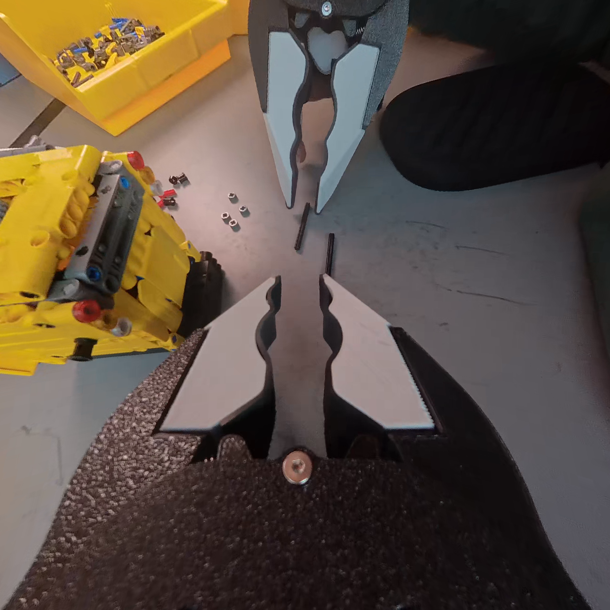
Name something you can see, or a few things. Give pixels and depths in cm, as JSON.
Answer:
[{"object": "yellow brick vehicle model", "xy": [82, 251], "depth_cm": 9.8}]

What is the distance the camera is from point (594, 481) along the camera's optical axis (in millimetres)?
125

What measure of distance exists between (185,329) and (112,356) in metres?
0.071

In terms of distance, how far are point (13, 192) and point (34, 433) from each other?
0.151m

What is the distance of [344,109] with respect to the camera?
169 millimetres

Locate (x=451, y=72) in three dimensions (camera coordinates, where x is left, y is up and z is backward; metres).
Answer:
(-0.156, 0.247, -0.273)

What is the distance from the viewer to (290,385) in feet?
0.529

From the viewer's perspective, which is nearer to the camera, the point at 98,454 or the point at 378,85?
the point at 98,454

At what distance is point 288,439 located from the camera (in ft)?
0.488

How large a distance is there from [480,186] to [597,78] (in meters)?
0.138

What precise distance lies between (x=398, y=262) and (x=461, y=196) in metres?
0.081

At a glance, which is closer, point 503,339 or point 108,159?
point 108,159

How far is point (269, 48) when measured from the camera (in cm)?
15.9

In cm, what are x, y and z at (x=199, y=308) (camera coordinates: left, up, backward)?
(6.7, -0.2, -16.3)

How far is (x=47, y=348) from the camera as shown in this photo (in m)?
0.116

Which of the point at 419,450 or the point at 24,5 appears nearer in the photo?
the point at 419,450

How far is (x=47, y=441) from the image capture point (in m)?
0.163

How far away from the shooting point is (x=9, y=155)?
11.6 centimetres
